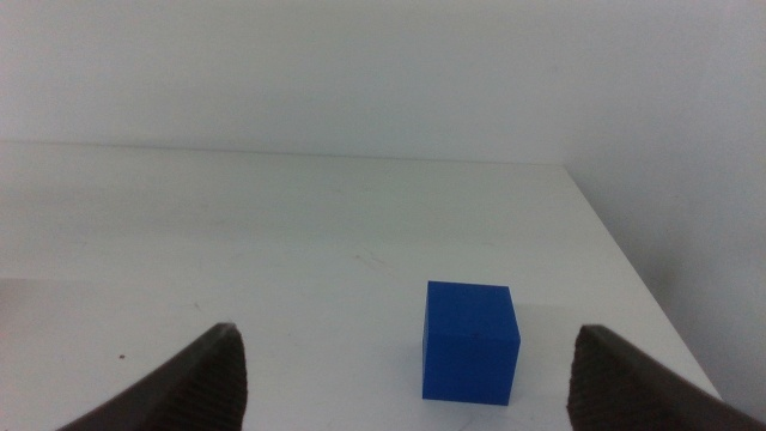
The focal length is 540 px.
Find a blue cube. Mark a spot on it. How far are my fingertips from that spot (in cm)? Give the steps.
Where the fingertips would meet: pixel (408, 364), depth: about 11.9 cm
Blue cube: pixel (470, 341), depth: about 28.6 cm
Ahead = object depth - fingertip depth = 28.6 - 11.9 = 16.7 cm
Right of the fingertips: about 4.3 cm
Down from the fingertips: about 3.3 cm
Straight-line distance = sqrt(ahead^2 + right^2 + down^2) = sqrt(16.7^2 + 4.3^2 + 3.3^2) = 17.6 cm
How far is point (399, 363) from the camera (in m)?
0.340
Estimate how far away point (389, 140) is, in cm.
64.2
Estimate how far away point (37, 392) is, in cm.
31.0
